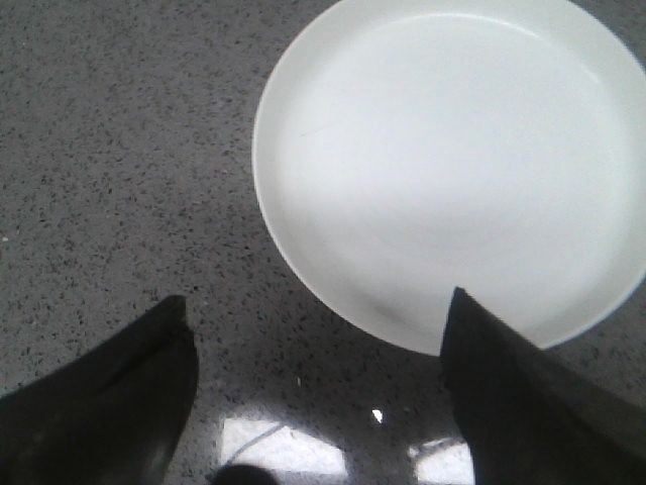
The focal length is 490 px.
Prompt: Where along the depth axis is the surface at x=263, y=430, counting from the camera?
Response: About 8.6 inches.

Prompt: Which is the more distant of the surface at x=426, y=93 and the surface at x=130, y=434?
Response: The surface at x=426, y=93.

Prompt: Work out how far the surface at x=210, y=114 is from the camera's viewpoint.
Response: About 10.5 inches.

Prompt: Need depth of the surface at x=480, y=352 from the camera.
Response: About 3.9 inches.

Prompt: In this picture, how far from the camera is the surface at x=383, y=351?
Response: About 8.7 inches.

